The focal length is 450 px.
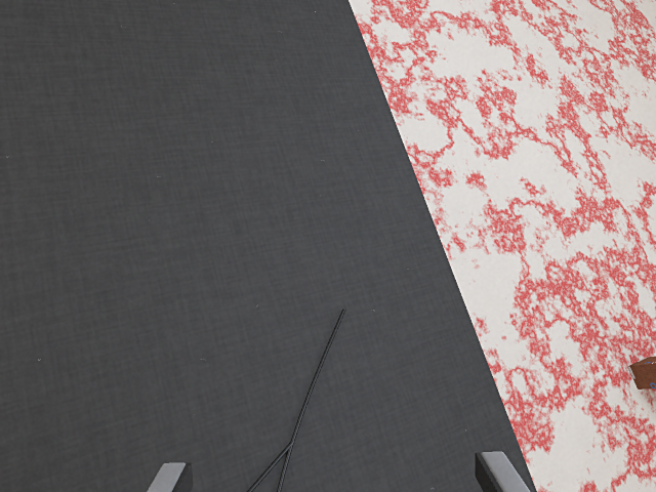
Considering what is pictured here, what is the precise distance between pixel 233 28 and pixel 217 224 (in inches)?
8.47

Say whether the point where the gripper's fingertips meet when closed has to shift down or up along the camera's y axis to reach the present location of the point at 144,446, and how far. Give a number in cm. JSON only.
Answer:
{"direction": "down", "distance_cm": 5.3}

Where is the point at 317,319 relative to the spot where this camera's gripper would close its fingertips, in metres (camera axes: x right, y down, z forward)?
(-0.011, -0.021, 0.215)

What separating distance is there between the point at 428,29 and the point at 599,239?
3.527ft

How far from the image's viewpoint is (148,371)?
1.059 ft

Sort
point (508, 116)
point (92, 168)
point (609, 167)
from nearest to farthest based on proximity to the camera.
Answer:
1. point (92, 168)
2. point (508, 116)
3. point (609, 167)

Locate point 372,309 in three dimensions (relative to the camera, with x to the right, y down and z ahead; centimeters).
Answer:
(4.0, 5.7, 40.7)

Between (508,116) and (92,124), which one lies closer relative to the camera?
(92,124)

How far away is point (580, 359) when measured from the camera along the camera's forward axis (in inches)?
60.34

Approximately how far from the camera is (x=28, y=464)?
281mm

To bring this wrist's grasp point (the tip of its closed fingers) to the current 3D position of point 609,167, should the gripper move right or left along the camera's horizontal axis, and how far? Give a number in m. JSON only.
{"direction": "right", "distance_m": 1.221}

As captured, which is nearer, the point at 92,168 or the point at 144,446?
the point at 144,446

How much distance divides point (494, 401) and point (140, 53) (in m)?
0.45

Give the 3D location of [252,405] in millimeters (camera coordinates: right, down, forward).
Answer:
(-57, 121, 341)

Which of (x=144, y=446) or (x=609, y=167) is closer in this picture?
(x=144, y=446)

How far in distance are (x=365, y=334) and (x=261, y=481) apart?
0.14 meters

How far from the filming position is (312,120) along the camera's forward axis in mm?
452

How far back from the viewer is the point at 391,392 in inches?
15.23

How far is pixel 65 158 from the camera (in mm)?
351

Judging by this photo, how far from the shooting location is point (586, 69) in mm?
2162

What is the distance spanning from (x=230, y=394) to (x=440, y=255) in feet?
0.80

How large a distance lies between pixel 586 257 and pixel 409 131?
2.745ft

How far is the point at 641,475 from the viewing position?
146.4 centimetres

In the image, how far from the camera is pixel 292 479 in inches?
13.18

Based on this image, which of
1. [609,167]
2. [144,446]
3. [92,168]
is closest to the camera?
[144,446]

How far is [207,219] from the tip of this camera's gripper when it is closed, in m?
0.26

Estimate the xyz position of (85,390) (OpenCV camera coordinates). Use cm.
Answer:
(-16.4, 9.7, 30.5)
